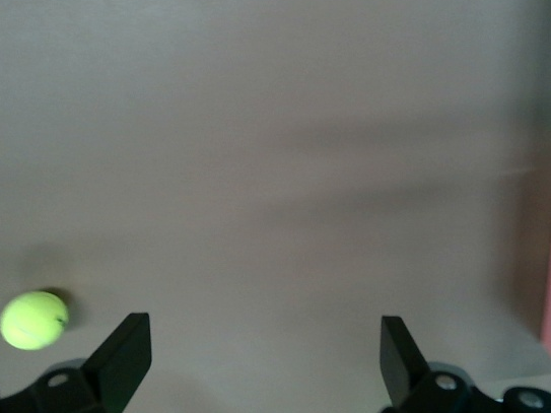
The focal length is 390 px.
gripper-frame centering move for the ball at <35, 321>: Left by 28 centimetres and down by 13 centimetres.
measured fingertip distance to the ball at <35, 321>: 40 centimetres.
